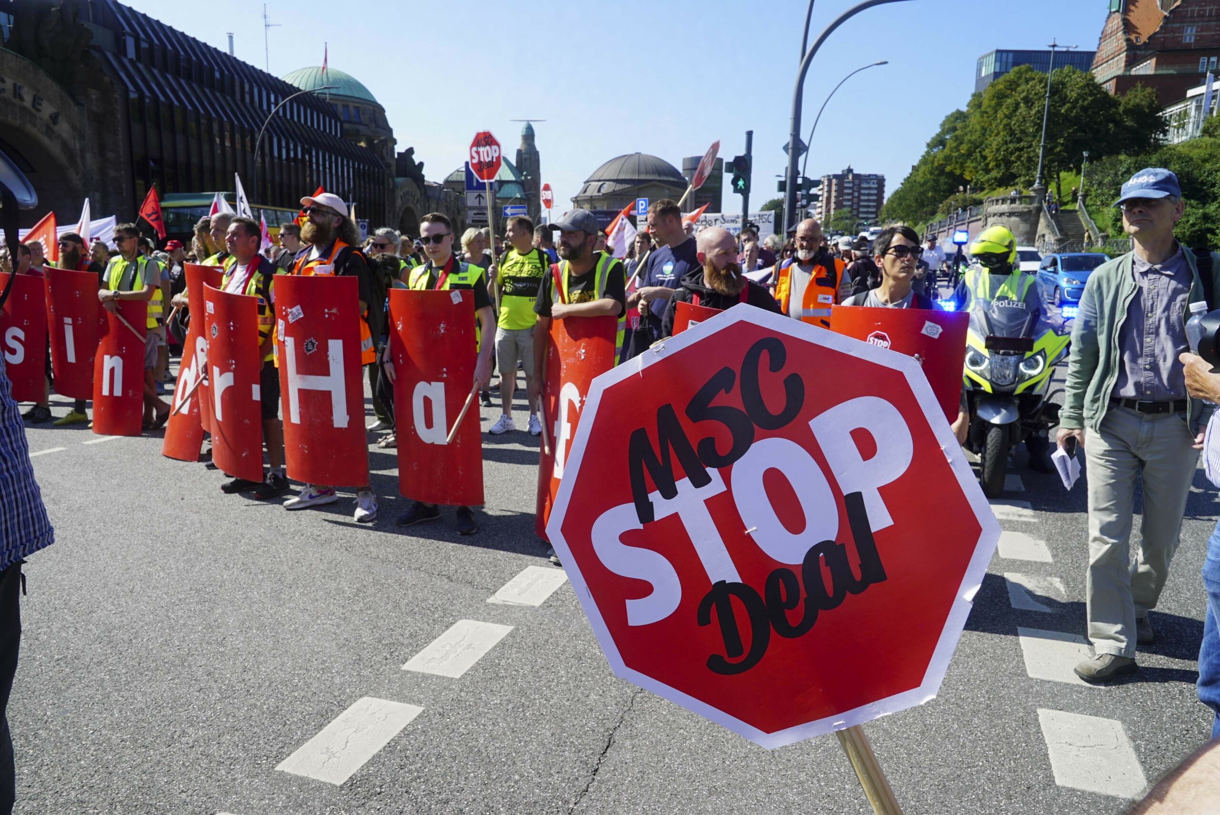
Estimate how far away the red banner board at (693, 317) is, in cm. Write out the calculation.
Opposite edges: (672, 335), (722, 310)
Physical span ~ 25.5 cm
Apparent span = sqrt((722 - 672)**2 + (335 - 310)**2) = 56 px
Focal length ~ 840 px
Depth = focal length * physical span / apparent span = 840 * 25.5 / 56 = 382.5 cm
